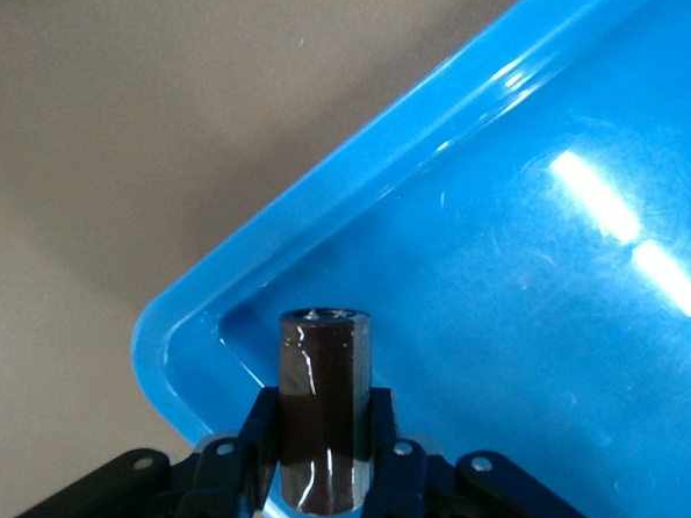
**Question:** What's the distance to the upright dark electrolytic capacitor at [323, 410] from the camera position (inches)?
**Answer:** ~5.3in.

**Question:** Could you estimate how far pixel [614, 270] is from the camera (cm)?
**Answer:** ~16.3cm.

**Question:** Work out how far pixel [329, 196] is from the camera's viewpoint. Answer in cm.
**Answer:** ~13.7cm.

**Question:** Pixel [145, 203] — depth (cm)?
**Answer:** ~18.2cm.

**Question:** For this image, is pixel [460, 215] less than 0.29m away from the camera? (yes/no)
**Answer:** Yes.

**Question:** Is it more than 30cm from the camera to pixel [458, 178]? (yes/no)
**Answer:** No.

